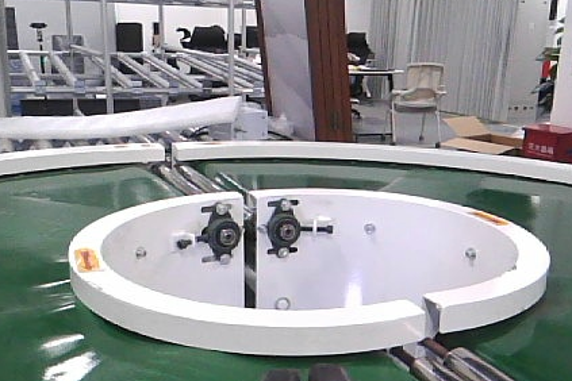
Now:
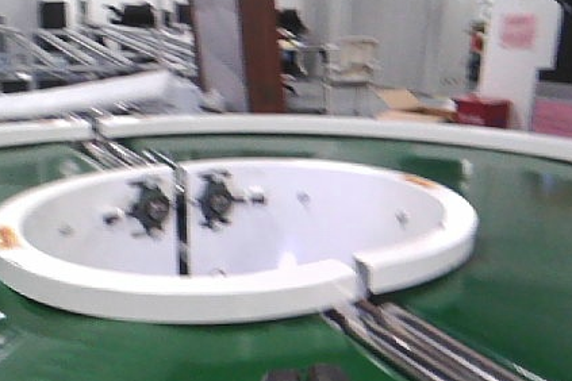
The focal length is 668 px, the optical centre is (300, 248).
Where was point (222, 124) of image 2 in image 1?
[289, 150]
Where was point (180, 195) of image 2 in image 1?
[249, 221]
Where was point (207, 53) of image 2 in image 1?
[276, 78]
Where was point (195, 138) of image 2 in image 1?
[262, 163]
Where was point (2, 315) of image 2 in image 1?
[81, 336]
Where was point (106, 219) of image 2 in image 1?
[178, 243]
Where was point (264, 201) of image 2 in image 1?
[331, 231]
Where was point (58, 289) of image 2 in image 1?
[135, 315]
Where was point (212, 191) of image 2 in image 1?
[281, 218]
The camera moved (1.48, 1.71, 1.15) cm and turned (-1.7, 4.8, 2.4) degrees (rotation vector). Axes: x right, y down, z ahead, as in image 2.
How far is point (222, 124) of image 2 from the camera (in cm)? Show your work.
Match in image 1: (289, 150)
Lens distortion: small
Corrected for the turn = (289, 150) rotated by (1.7, -4.8, -2.4) degrees = (228, 131)
Parallax in y = 131 - 124 = 7 px, too small to triangulate
Depth by eye ~ 171.4 cm
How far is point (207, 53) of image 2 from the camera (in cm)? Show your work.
Match in image 1: (276, 78)
Lens distortion: small
Corrected for the turn = (276, 78) rotated by (1.7, -4.8, -2.4) degrees = (212, 58)
Parallax in x = 212 - 207 = 5 px, too small to triangulate
Depth by eye ~ 238.5 cm
